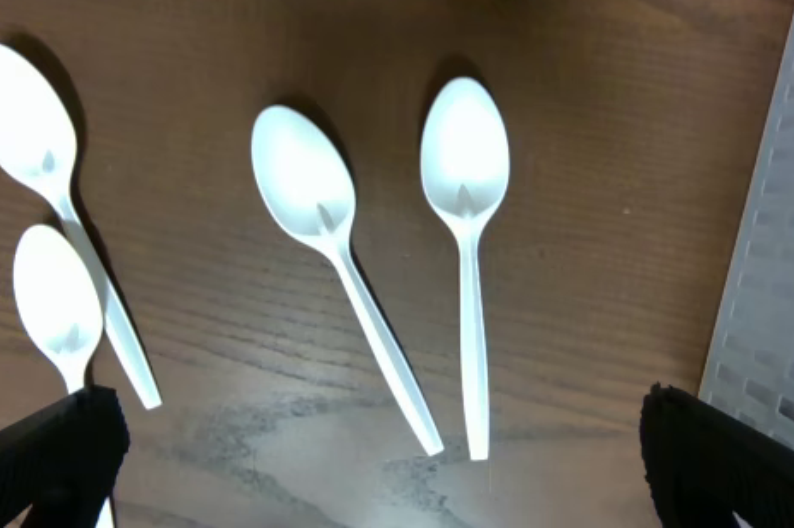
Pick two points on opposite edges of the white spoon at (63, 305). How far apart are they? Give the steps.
Physical span ≈ 3.4 cm
Opposite edges: (23, 319), (96, 295)
Span in pixels = √((96 - 23)² + (319 - 295)²) = 77 px
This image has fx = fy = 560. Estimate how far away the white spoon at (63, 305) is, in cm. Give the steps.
Distance = focal length × physical span / span in pixels = 560 × 3.4 / 77 = 24.7 cm
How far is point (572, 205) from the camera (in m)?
0.245
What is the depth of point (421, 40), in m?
0.241
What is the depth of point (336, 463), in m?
0.251
